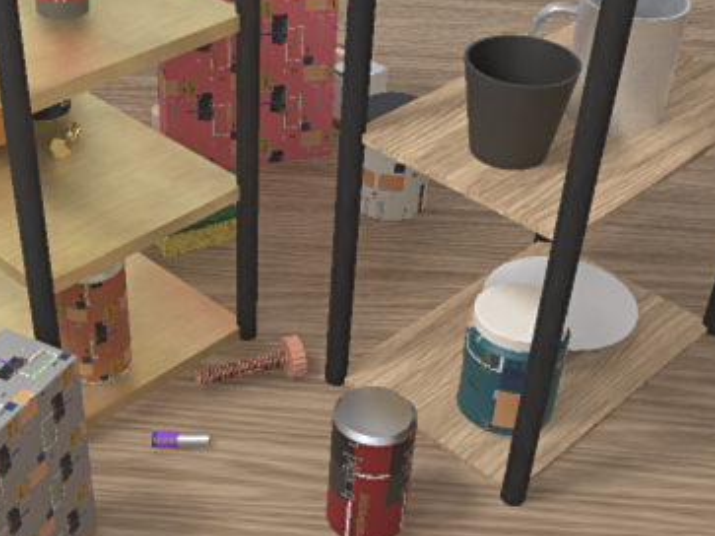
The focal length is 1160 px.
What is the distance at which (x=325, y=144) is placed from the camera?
56.18 inches

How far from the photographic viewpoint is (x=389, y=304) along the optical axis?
120.5cm

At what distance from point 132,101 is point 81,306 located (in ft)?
1.906

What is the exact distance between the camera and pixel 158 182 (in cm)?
104.0

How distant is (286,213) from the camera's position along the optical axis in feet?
4.364

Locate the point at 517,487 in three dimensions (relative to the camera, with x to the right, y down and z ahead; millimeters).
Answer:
(133, 184, 974)

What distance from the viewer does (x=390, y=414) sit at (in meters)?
0.893

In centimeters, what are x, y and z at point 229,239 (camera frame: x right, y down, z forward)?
(-14.1, -3.1, 127.7)

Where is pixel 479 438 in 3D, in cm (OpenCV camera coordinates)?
(10.9, 15.3, 104.3)

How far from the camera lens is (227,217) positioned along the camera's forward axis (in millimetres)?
1259

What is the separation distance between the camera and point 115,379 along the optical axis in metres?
1.064

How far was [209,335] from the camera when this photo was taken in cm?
112.4

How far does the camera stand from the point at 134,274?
47.07 inches
